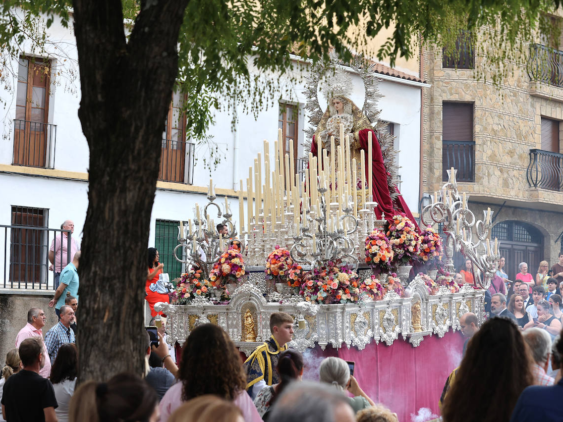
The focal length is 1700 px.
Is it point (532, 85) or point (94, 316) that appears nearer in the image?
point (94, 316)

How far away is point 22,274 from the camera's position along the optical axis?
2888cm

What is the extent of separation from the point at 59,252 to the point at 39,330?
8708mm

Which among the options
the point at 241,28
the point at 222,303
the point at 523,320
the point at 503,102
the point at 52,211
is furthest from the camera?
the point at 503,102

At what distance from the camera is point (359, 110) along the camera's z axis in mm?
19764

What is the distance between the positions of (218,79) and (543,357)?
3.88 metres

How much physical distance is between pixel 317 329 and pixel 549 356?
22.1ft

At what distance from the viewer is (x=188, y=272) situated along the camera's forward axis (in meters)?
18.5

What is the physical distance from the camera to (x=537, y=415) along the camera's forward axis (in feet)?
22.0

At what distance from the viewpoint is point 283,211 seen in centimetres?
1828

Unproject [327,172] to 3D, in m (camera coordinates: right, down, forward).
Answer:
(0.44, -0.37, 16.53)

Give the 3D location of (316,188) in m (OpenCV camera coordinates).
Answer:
(0.35, -0.23, 17.03)

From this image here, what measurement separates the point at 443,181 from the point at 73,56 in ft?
41.6

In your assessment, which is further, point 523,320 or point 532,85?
point 532,85

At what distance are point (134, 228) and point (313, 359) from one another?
7.56 metres

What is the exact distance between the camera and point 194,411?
5.13 metres

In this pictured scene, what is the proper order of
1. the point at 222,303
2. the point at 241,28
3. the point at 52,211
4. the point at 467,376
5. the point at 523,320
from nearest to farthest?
1. the point at 467,376
2. the point at 241,28
3. the point at 222,303
4. the point at 523,320
5. the point at 52,211

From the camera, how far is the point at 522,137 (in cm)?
4208

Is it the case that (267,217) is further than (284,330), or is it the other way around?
(267,217)

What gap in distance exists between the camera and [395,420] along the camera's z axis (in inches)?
312

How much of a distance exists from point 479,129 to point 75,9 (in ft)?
107

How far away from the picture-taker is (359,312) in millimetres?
15976

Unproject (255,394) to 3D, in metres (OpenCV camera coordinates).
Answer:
(-0.17, 1.24, 11.49)
